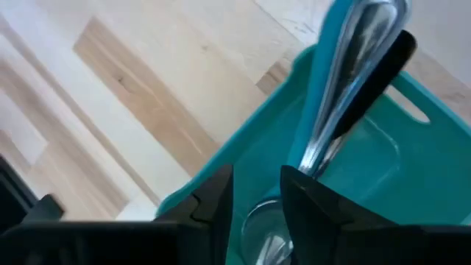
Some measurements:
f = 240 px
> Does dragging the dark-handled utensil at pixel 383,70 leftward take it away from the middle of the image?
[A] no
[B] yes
[A] no
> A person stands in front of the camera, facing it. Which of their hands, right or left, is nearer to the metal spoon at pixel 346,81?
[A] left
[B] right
[A] left
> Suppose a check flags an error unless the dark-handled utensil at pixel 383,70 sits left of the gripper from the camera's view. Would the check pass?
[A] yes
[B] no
[B] no
